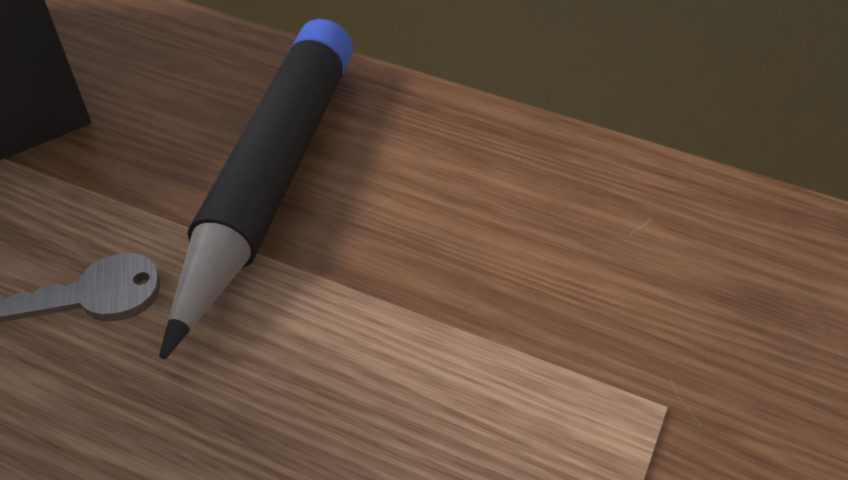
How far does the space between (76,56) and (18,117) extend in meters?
0.048

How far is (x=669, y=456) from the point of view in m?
0.178

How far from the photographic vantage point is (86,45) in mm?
280

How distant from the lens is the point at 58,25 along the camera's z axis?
0.288 metres

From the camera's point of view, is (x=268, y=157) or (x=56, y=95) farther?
(x=56, y=95)

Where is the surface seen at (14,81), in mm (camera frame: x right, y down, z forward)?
(-110, -43, 229)

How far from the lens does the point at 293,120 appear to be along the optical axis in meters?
0.228

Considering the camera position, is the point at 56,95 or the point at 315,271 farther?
the point at 56,95

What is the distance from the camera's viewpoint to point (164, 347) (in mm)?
185

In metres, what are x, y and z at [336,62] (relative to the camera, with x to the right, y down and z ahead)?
(-0.026, -0.052, 0.250)

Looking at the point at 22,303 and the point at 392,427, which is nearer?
the point at 392,427

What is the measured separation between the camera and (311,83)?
0.239m

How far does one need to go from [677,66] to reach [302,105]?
119.7 centimetres

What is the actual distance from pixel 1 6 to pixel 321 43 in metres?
0.084

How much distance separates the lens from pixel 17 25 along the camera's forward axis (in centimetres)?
22.0

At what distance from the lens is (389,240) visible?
220 mm

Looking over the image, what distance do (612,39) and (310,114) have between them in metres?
1.225
